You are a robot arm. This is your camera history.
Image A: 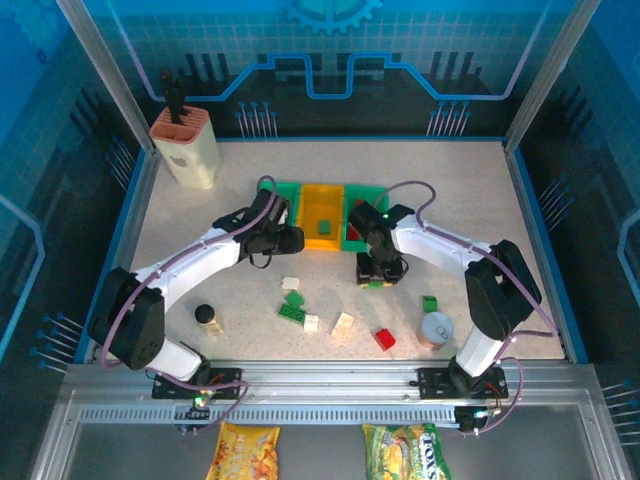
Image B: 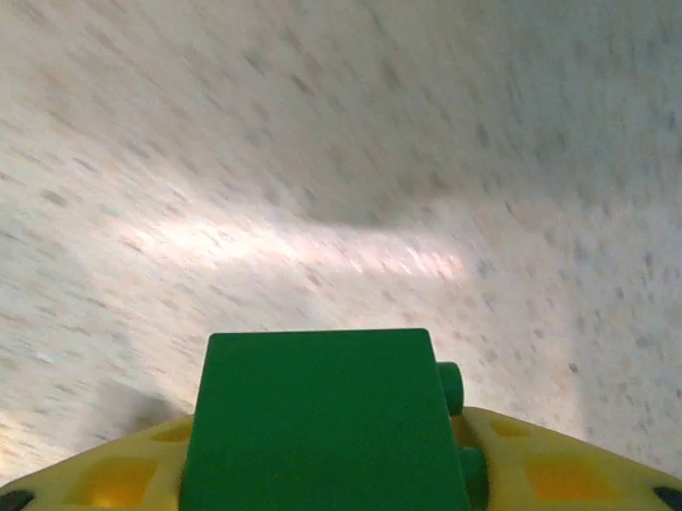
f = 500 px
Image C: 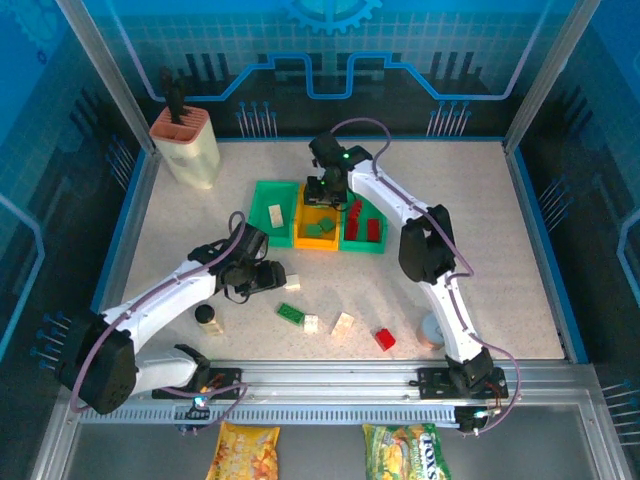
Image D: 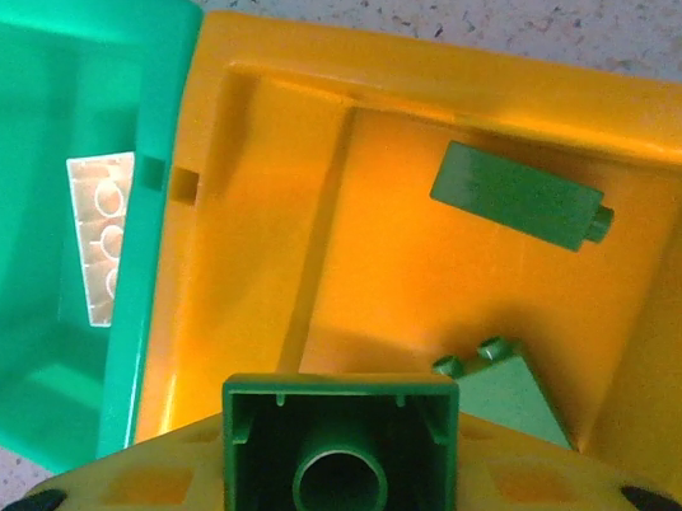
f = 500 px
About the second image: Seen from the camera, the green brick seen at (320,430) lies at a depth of 77 millimetres.
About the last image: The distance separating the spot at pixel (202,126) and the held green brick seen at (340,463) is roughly 66 millimetres.
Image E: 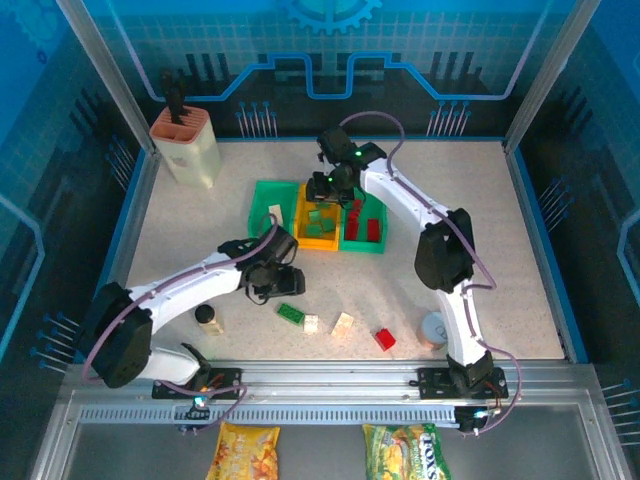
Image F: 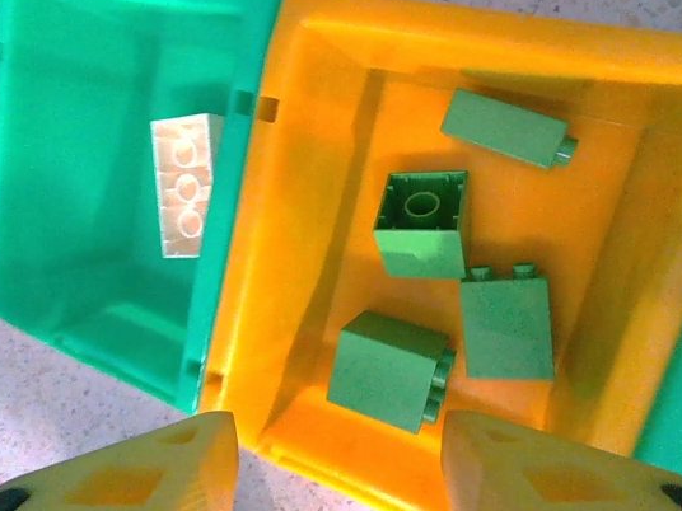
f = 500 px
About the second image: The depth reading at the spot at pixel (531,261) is 137 millimetres.
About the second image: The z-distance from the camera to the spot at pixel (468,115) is 119 millimetres.
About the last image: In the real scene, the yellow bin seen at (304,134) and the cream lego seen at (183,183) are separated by 92 millimetres, point to point.
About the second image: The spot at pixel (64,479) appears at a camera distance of 65 millimetres.
